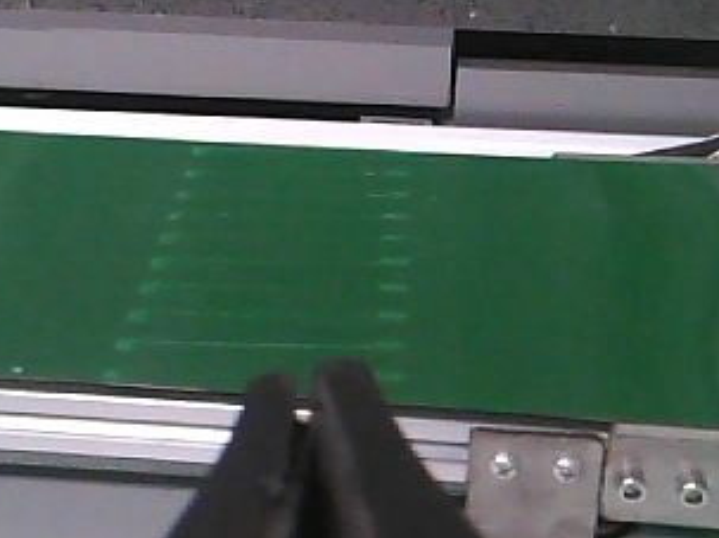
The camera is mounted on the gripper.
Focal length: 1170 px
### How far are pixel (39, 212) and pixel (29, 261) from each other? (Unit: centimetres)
About 3.0 cm.

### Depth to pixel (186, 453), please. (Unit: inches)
Maybe 12.4 in.

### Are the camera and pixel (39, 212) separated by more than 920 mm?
No

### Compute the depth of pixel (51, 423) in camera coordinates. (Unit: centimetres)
That's 31.7 cm.

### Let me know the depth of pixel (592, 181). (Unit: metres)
Maybe 0.418 m.

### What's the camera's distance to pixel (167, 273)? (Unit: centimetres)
The depth is 35.7 cm.

